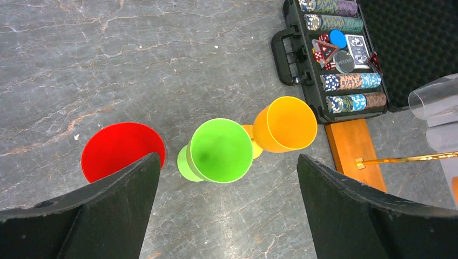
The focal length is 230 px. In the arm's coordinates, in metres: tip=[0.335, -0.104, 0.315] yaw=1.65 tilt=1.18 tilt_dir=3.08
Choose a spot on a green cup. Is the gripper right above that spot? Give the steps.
Green cup: at (221, 150)
Spot straight below the gripper: (178, 182)
Offset right in the picture ~ 0.055 m
Offset up in the picture ~ 0.047 m
Picture right, in the arm's axes = (cos(yaw), sin(yaw)) = (cos(1.65), sin(1.65)) = (-0.079, 0.997)
Picture up, in the arm's axes = (-sin(yaw), cos(yaw)) = (-0.997, -0.079)
Move = offset right * picture right + offset up * picture up = 0.055 * (-0.079, 0.997) + 0.047 * (-0.997, -0.079) = (-0.051, 0.051) m
Target = tip + move = (0.335, -0.104) + (-0.051, 0.051) = (0.284, -0.053) m
Length of the move = sqrt((-0.051)**2 + 0.051**2) = 0.072 m
Lined up (within 0.02 m)? 0.072 >= 0.02, so no
